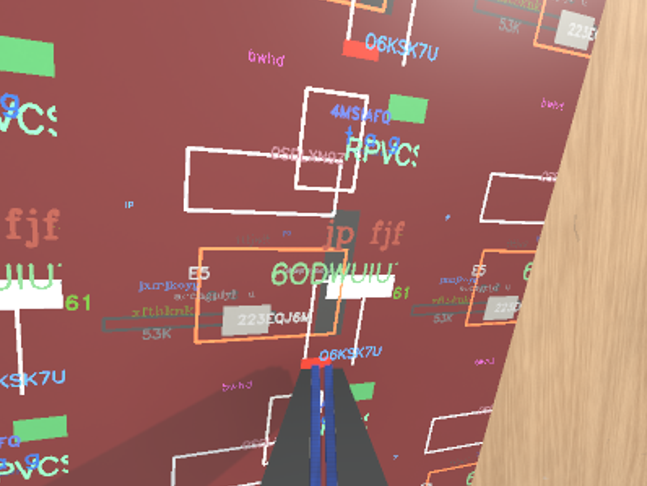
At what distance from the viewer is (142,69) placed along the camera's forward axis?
0.09 meters

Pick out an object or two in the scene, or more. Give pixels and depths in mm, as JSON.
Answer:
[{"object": "book", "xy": [226, 213], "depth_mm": 105}]

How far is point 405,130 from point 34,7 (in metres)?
0.08

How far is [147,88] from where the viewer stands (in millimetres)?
92

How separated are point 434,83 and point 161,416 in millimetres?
103

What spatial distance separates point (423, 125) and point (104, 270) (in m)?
0.08

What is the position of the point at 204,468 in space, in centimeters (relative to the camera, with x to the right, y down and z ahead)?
(-3.1, 5.9, 12.5)

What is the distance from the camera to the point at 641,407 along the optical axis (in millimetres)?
229

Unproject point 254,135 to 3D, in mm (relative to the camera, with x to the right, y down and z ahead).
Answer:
(-15, -23, 102)

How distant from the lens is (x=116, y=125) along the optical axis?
0.303 ft

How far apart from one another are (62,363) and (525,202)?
0.404 feet

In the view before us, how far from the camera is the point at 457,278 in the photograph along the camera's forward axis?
13.5cm

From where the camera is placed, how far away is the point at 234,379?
12.0cm

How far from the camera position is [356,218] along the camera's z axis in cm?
11.7

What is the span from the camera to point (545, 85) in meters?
0.12
